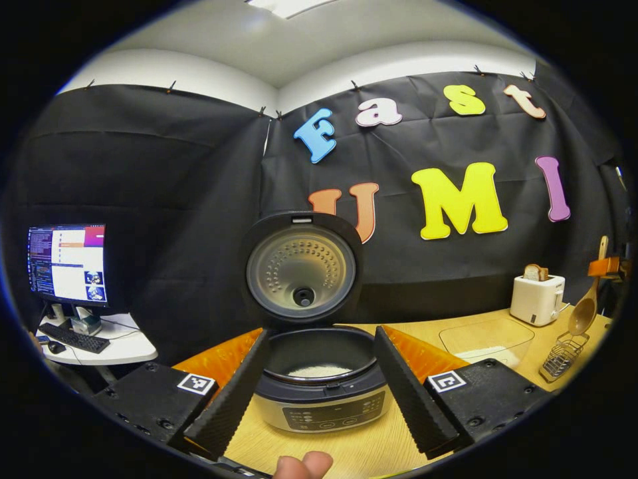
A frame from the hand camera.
Relative to the spot at pixel (283, 255), the spot at pixel (419, 265) is further back by 32 cm.
The vector from the spot at pixel (372, 289) to the spot at pixel (283, 255) has a length of 50 cm.
From the viewpoint of this photo, the spot at pixel (383, 241) is 76 cm away.
The photo places the spot at pixel (372, 289) at a depth of 74 cm.
The camera depth at the spot at pixel (237, 112) is 96 cm.
The z-distance from the camera to the spot at pixel (427, 142) is 68 cm.
